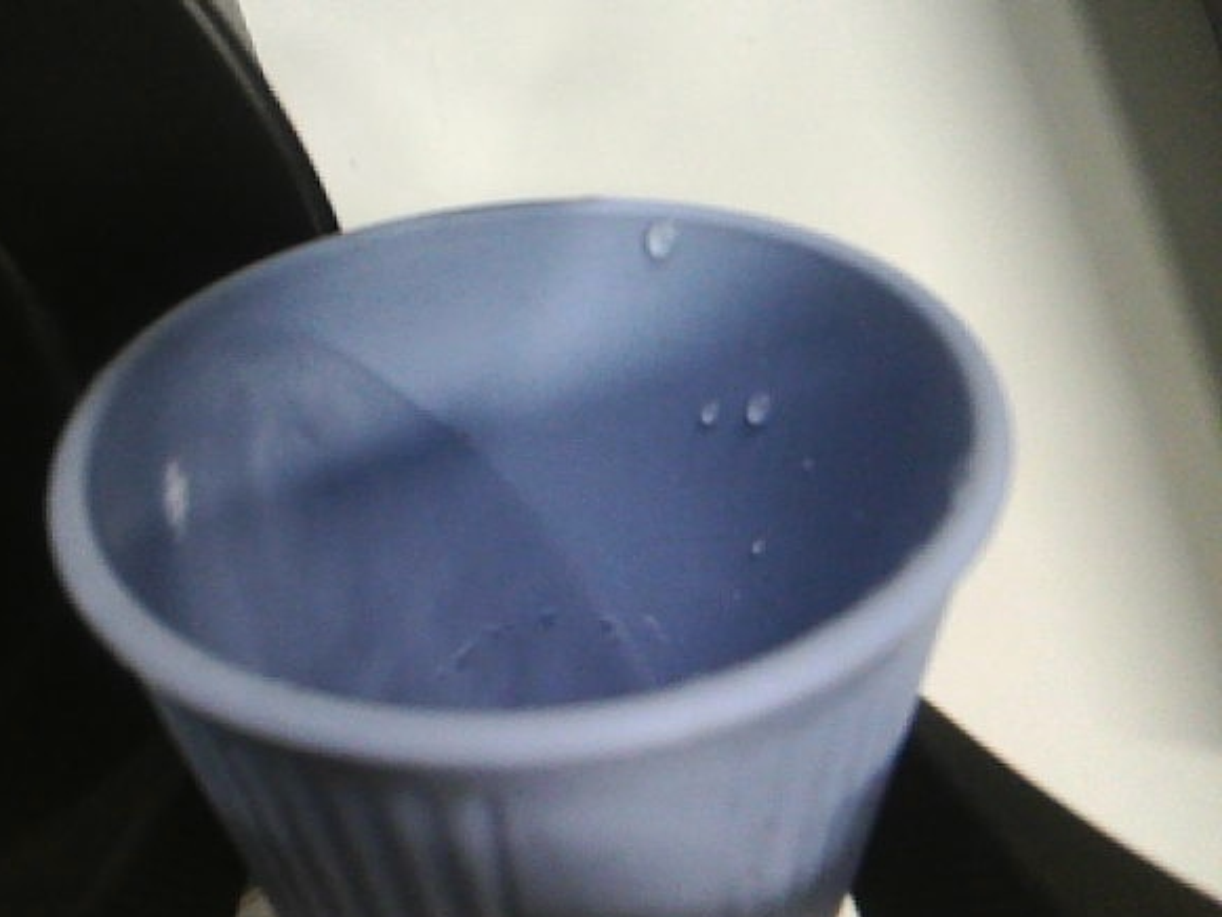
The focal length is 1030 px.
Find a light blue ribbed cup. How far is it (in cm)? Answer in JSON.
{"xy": [518, 545], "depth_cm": 15.5}
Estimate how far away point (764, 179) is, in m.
0.343
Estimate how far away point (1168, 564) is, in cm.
30.9
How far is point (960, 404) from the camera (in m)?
0.095
